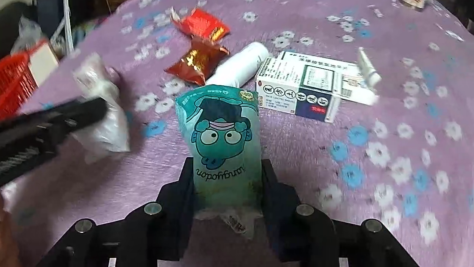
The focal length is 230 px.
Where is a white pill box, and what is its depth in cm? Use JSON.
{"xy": [298, 87], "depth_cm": 18.9}
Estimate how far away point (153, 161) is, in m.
0.189
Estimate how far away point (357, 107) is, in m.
0.209
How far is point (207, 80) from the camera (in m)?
0.228
